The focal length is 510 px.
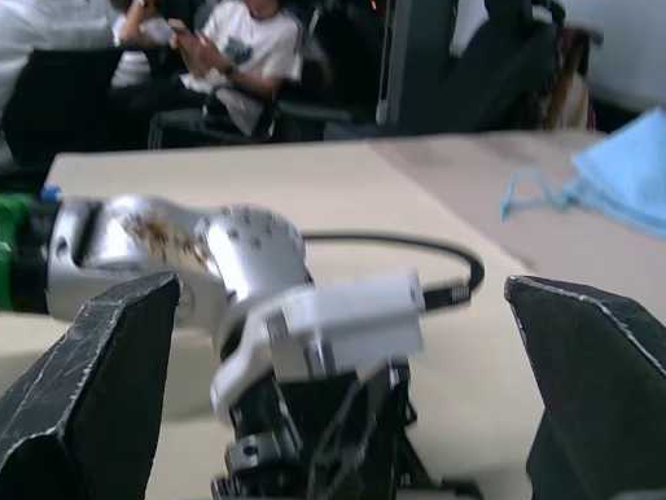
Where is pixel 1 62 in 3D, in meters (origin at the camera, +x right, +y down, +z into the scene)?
(-0.789, -0.446, 1.145)

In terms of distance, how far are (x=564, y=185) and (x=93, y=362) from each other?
57.6 centimetres

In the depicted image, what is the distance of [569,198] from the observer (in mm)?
552

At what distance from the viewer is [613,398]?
7.5cm

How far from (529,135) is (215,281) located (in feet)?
2.319

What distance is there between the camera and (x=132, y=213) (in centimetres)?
23.0

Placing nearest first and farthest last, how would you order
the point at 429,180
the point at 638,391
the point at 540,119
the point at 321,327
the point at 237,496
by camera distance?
the point at 638,391 → the point at 321,327 → the point at 237,496 → the point at 429,180 → the point at 540,119

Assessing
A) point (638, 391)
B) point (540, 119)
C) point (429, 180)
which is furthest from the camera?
point (540, 119)

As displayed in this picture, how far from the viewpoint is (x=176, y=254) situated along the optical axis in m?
0.228

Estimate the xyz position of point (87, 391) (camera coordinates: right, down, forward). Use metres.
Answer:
(-0.031, 0.018, 0.062)

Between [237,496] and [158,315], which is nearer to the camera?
[158,315]

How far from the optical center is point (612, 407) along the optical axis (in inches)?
2.96

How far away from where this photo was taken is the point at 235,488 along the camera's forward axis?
0.181 metres

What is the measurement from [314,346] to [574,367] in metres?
0.077

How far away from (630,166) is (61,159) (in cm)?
65.5

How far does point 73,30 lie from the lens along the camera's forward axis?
1.223m

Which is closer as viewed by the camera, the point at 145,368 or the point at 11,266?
the point at 145,368

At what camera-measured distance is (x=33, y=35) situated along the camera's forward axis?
1.164m

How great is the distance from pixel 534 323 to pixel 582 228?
448 mm

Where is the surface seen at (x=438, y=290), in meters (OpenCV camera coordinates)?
(0.037, 0.015, 0.183)

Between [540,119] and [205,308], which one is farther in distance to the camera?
[540,119]

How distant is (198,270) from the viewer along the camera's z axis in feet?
0.753

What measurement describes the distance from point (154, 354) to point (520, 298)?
0.226 ft
